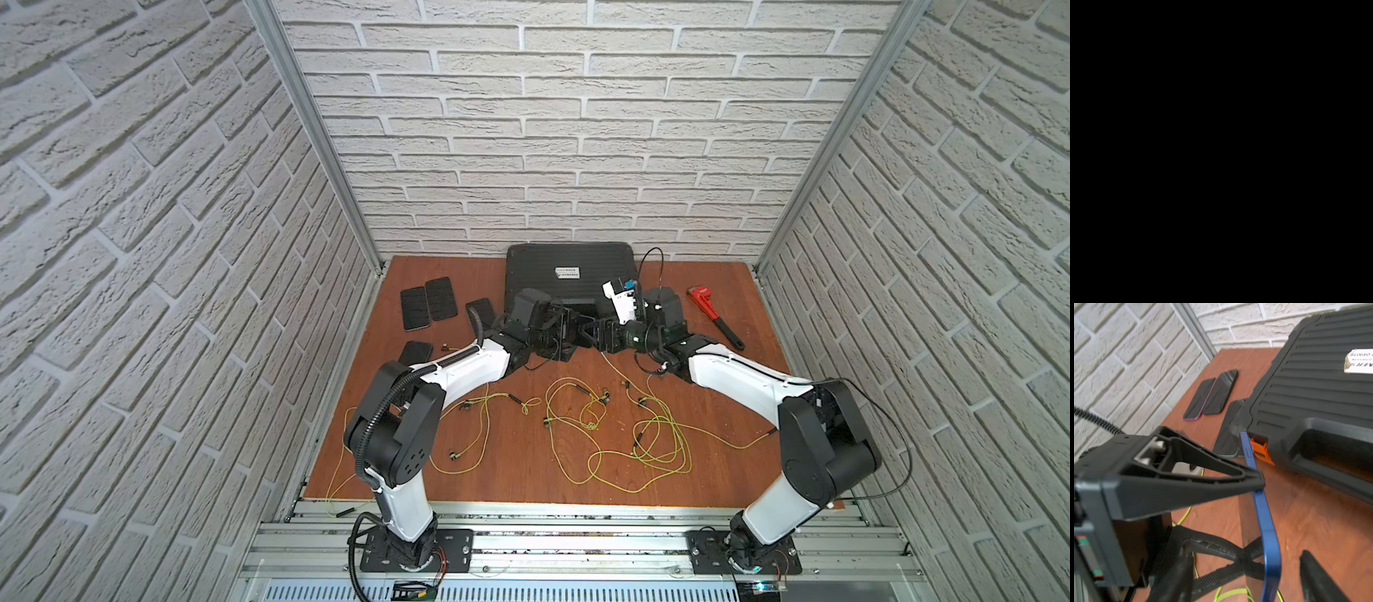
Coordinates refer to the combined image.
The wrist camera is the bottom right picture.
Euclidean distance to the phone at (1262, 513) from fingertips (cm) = 2.4
